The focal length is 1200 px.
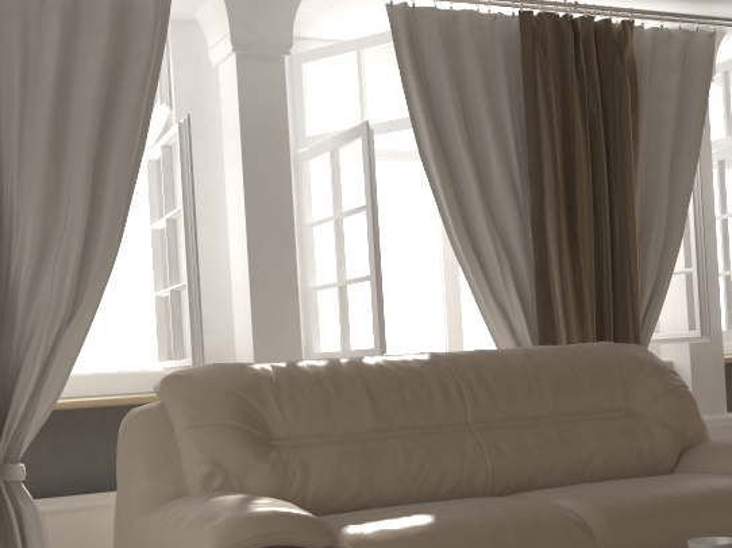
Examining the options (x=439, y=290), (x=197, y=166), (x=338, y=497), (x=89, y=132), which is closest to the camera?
(x=338, y=497)

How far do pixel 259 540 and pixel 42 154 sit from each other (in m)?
1.76

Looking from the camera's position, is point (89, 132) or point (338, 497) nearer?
point (338, 497)

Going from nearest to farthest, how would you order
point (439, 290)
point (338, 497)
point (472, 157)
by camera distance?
point (338, 497), point (472, 157), point (439, 290)

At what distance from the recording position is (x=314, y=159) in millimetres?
5118

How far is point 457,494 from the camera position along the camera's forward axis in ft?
11.5

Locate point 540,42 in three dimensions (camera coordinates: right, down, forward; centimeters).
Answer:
(68, -89, 473)

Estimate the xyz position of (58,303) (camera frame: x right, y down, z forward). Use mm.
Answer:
(-996, 95, 3885)

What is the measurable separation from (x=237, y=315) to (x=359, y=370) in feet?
3.95

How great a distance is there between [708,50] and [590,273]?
3.81 feet

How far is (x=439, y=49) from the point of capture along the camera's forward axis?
15.0ft

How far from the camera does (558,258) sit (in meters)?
4.59

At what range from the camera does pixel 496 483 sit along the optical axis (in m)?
3.55

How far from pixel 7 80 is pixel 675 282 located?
123 inches

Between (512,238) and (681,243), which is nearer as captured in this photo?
(512,238)

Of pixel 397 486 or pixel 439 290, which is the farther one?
pixel 439 290

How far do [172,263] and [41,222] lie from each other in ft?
2.52

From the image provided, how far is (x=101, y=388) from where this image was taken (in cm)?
476

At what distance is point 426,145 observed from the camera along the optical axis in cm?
454

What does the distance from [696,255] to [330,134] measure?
169 cm

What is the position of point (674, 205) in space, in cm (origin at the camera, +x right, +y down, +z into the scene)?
(129, -28, 506)

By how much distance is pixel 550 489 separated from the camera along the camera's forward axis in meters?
3.44

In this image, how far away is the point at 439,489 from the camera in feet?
11.4
